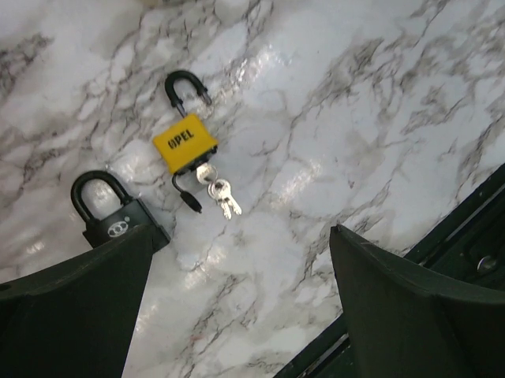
Operator: If the image were flipped vertically, which would be further left, the black shackle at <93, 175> or the yellow padlock at <186, 146>?
Robot: the black shackle
Operator: With a dark bar growing down from the image's top, would the black padlock at <134, 214> stay uncovered longer than the yellow padlock at <186, 146>?
Robot: yes
Operator: From which side of the photo should a sideways-moving cover start so that the black shackle stays visible longer than the yellow padlock at <186, 146>, left or right?
Robot: right
Operator: Would packing the black padlock at <134, 214> away shrink the tally of items right of the gripper in the camera's view?
Robot: no
